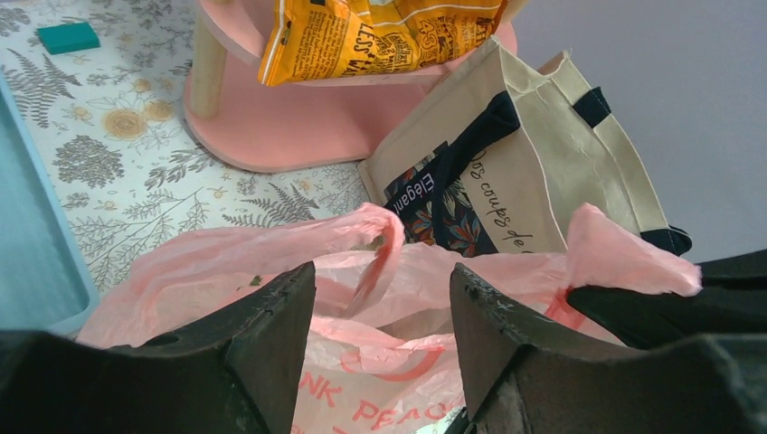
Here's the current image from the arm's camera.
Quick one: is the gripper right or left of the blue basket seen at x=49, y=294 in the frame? right
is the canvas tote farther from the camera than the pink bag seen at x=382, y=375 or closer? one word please farther
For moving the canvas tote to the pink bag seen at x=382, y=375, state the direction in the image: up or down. down
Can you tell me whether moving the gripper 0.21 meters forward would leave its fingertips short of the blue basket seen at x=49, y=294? no
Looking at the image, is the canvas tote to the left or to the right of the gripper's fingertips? right
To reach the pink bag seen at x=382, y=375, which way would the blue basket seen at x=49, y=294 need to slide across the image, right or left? right
